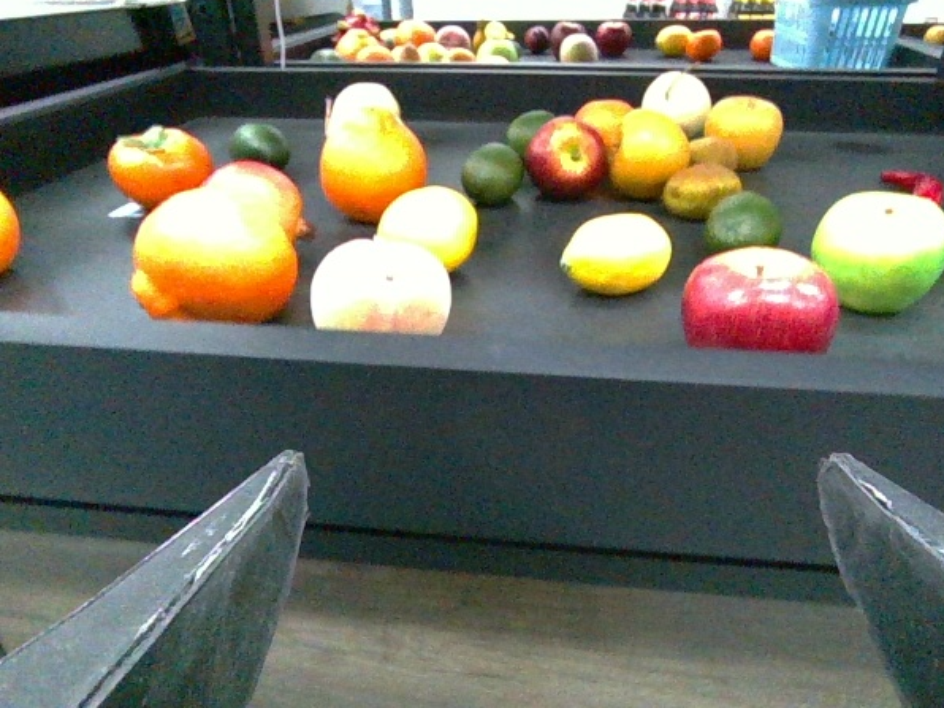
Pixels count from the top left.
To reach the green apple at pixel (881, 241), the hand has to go right.
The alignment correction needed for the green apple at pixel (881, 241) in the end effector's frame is 24.0 centimetres right and 8.5 centimetres down.
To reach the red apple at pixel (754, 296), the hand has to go right.
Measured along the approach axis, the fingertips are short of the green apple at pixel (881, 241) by 31.7 centimetres.
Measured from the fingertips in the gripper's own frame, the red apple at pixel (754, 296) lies 12.3 centimetres right, 8.1 centimetres down and 22.6 centimetres forward.
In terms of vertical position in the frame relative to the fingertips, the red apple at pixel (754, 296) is further up.
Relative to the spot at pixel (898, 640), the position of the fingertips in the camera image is higher.
